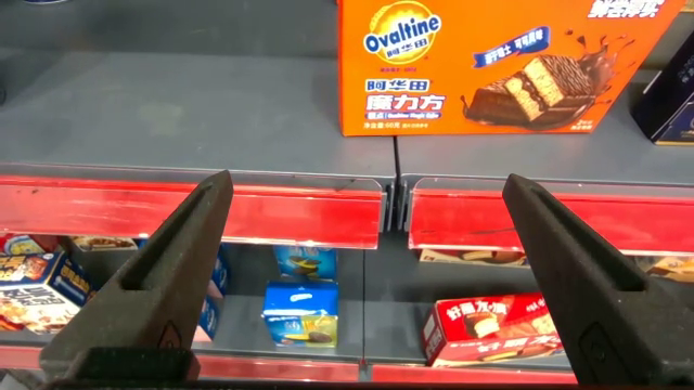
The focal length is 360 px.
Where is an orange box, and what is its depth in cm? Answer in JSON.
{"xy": [490, 66], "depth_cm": 22.6}
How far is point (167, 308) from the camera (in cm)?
7.7
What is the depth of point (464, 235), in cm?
24.7
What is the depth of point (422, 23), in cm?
20.3
